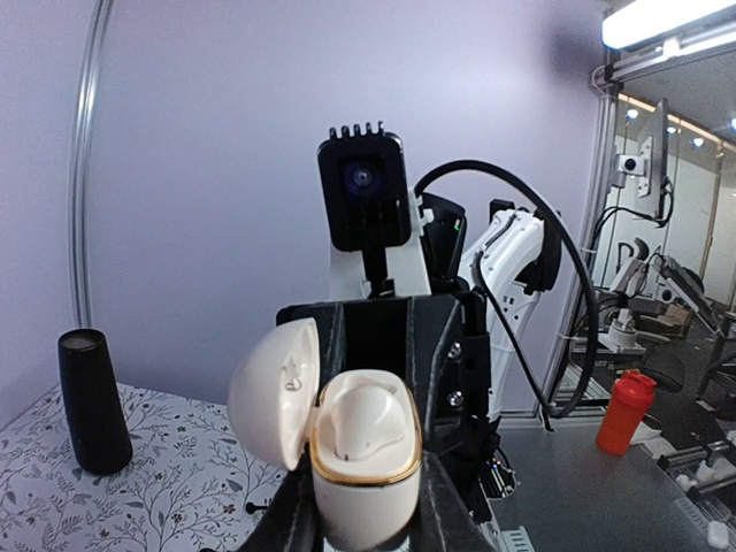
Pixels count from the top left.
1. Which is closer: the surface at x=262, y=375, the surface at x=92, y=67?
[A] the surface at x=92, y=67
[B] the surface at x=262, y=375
[B] the surface at x=262, y=375
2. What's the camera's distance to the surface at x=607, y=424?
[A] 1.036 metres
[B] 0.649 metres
[B] 0.649 metres
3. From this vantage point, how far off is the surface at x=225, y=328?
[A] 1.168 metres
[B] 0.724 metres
[B] 0.724 metres
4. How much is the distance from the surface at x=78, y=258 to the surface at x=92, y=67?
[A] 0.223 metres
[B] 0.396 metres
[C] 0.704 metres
[B] 0.396 metres
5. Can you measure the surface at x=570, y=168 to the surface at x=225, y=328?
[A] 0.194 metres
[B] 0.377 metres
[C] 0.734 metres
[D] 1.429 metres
[C] 0.734 metres
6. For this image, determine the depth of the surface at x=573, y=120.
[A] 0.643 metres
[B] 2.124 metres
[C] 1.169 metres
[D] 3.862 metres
[A] 0.643 metres
